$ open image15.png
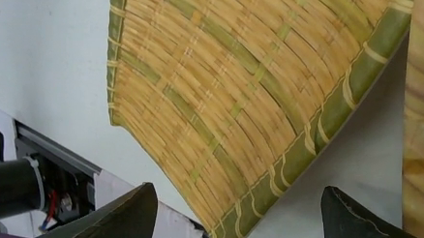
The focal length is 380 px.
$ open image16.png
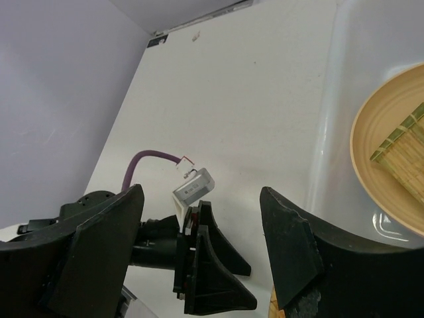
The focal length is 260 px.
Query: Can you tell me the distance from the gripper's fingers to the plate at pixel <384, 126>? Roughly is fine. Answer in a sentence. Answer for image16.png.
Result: Measured from the fingertips, the plate at pixel <384, 126> is 10 in away.
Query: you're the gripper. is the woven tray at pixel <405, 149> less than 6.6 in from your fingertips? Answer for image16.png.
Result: no
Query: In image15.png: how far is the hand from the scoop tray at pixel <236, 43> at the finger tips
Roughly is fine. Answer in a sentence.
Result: The separation between the fingertips and the scoop tray at pixel <236, 43> measures 3 in.
